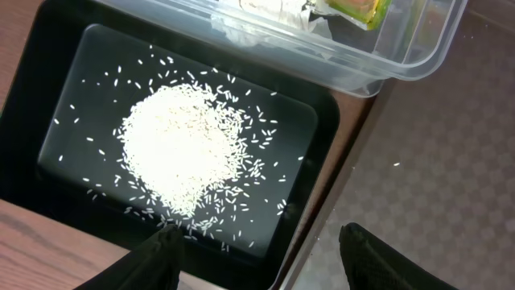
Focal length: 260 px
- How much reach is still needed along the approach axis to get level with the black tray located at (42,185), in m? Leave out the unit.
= 0.145
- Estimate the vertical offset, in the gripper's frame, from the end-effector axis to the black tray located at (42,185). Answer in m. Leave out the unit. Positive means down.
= 0.079
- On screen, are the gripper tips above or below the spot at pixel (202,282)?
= above
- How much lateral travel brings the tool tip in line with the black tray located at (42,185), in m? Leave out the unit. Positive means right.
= -0.219
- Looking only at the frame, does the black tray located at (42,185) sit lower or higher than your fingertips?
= higher
